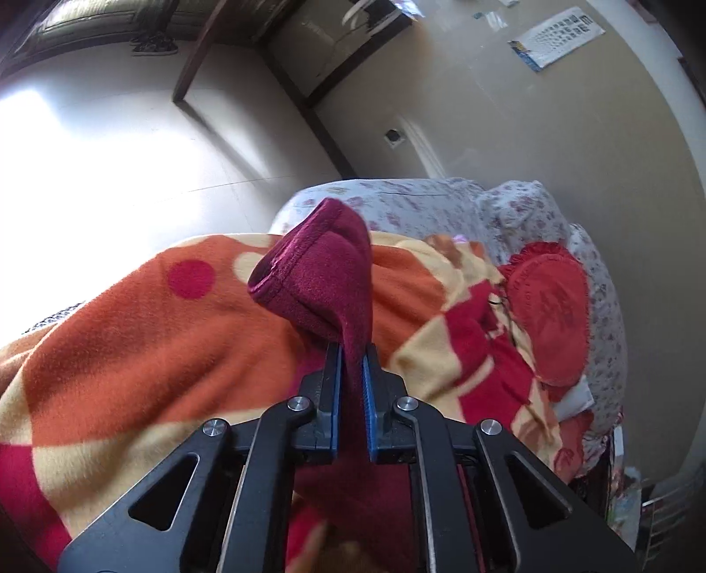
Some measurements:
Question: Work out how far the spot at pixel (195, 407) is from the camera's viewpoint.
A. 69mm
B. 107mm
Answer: B.

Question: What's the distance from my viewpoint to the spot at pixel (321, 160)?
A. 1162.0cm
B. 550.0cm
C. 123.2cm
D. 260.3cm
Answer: C.

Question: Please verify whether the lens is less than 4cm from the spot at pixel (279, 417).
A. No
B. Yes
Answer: A.

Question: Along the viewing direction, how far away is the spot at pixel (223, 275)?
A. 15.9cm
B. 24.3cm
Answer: A.

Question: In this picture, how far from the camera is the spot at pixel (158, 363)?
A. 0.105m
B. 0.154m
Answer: A.

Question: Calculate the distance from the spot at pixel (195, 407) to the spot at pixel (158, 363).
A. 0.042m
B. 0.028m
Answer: B.

